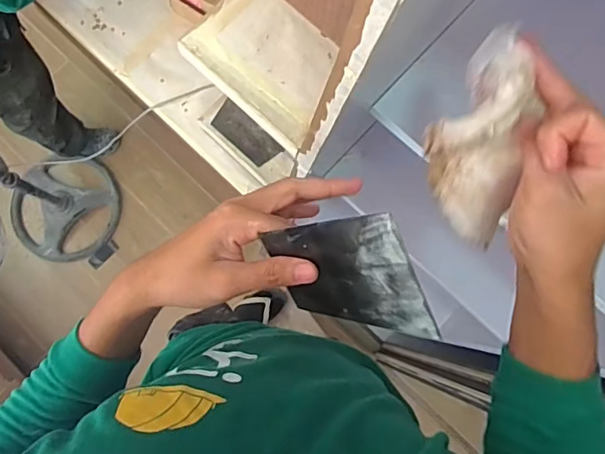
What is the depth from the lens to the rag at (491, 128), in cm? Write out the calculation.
Opposite edges: (517, 25), (445, 217)
Physical size parallel to the image plane ≈ 15.5 cm
Size in the image = √((517 − 445)² + (217 − 25)²) = 205 px
Focal length ≈ 520 px
Distance = focal length × physical size / size in the image = 520 × 15.5 / 205 = 39.3 cm
